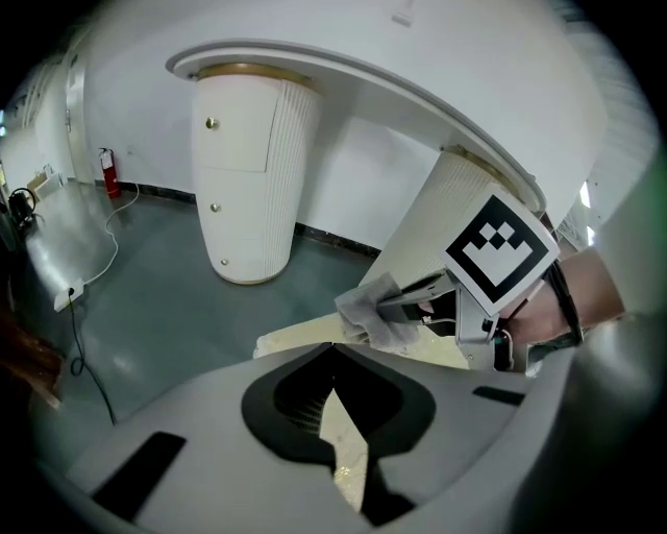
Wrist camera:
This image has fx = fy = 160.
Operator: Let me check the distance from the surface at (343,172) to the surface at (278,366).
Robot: 86.0 centimetres.
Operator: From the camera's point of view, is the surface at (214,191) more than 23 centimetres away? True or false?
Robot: True.
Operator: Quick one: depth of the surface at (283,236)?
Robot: 59.6 centimetres.
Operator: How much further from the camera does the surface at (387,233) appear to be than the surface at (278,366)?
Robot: 88.6 centimetres.
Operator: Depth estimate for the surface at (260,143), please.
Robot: 29.5 centimetres.
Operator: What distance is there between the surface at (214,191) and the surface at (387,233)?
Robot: 90.9 centimetres.
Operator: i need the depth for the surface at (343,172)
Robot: 73.8 centimetres.
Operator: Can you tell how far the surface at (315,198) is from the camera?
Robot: 84.7 centimetres.
